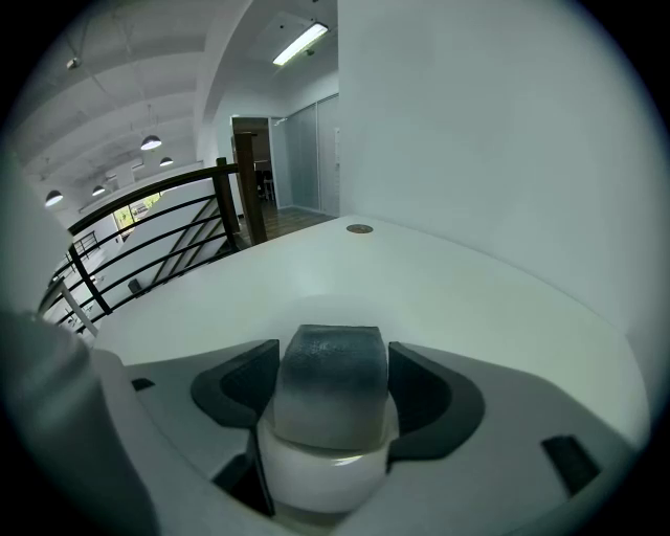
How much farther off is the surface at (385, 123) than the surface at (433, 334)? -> 6.1 inches
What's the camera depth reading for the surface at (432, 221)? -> 13.8 inches
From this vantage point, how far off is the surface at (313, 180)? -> 141.8 inches
